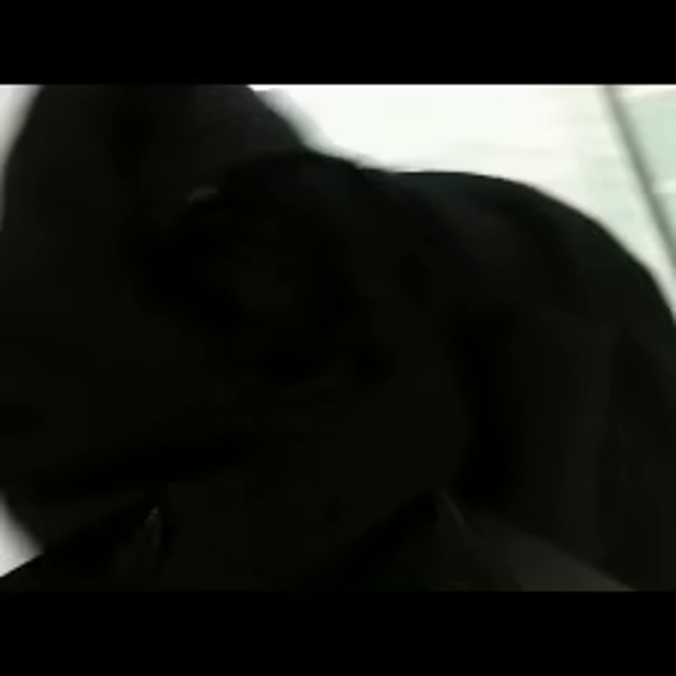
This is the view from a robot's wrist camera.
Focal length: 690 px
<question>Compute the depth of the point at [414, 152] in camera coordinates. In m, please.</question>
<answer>Approximately 0.326 meters.</answer>
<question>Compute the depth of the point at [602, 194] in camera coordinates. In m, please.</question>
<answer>Approximately 0.327 meters.</answer>
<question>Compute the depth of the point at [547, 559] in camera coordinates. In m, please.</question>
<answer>Approximately 0.146 meters.</answer>
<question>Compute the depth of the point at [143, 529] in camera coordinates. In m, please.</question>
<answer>Approximately 0.173 meters.</answer>
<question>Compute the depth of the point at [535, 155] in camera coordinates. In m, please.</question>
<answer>Approximately 0.330 meters.</answer>
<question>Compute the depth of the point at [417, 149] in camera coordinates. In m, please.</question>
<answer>Approximately 0.327 meters.</answer>
